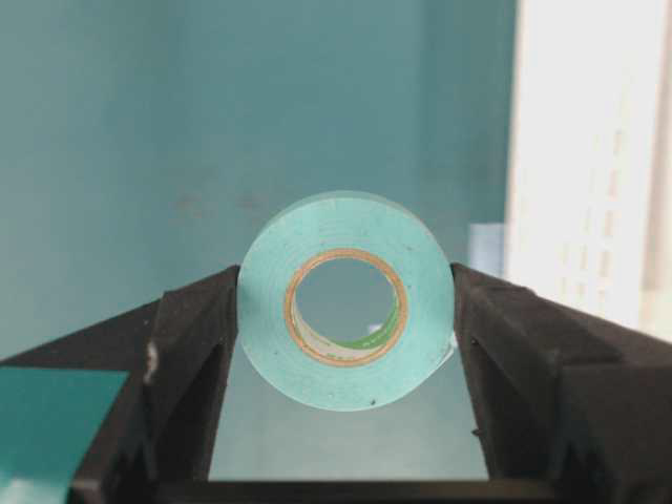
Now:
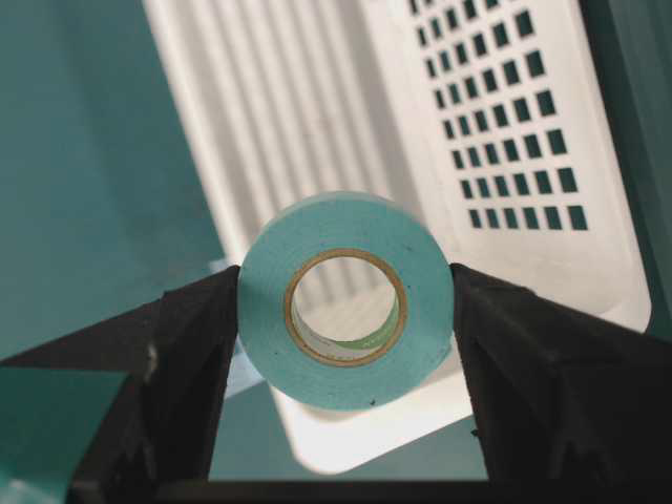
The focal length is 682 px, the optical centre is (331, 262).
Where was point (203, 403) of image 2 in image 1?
on the gripper
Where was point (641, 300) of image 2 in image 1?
out of view
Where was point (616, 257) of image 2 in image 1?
out of view
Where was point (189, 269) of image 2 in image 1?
[448, 227]
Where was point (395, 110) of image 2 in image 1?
[664, 143]
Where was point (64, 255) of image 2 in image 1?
[351, 179]
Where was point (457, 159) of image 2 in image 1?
out of view
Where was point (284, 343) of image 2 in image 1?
moved
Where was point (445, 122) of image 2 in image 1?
out of view
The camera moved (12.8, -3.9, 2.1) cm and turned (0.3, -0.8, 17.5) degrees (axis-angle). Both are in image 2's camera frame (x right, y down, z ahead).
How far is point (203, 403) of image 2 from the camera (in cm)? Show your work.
In image 1: it moves with the camera, so can't triangulate
Estimated depth ≈ 12.8 cm
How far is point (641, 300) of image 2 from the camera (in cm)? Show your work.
In image 1: out of view, so can't triangulate
Estimated depth ≈ 25.8 cm
